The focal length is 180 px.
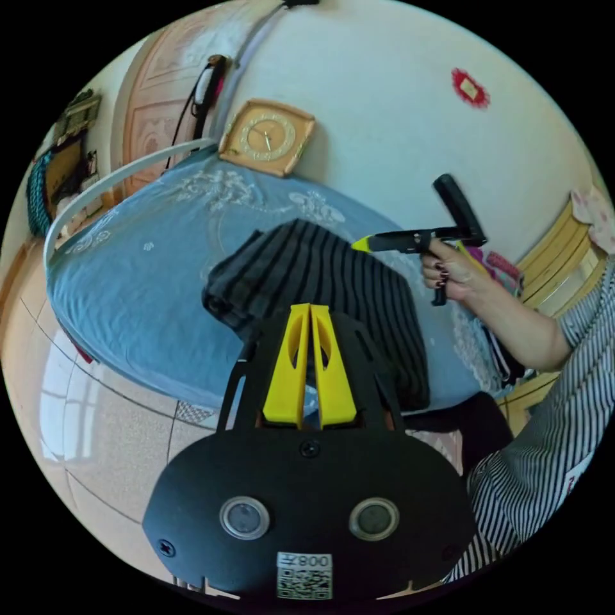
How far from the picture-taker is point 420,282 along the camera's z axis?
2.542 feet

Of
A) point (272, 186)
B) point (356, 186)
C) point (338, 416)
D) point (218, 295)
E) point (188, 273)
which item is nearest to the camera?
point (338, 416)

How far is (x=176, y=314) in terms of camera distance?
270 millimetres

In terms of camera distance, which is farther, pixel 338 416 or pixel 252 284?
pixel 252 284

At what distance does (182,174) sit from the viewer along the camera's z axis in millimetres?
494

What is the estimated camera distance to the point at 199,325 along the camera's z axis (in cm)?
27.9

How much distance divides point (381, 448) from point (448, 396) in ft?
2.18

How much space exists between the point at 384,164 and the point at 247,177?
793 mm

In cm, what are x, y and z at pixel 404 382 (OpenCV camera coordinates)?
(15.3, 11.1, 25.3)

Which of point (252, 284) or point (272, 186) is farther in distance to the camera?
point (272, 186)

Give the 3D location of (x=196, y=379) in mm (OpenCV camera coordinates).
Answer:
(-185, 110, 251)

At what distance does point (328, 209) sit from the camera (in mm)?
771

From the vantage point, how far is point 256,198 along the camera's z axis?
58.2 cm

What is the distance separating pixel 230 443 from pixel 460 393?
801mm

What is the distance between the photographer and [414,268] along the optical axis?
84.1 centimetres

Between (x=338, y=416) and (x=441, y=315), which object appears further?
(x=441, y=315)

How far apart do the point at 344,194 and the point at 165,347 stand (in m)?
1.21

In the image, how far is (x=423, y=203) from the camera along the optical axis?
96.6 cm

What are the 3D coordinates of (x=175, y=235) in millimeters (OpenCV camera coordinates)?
(-332, -191, 351)

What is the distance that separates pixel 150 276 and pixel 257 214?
38.7 centimetres

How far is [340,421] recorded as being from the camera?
0.202ft

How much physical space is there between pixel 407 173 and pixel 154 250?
1.31 metres

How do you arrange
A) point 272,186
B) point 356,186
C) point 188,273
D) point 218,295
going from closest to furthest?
point 218,295 < point 188,273 < point 272,186 < point 356,186
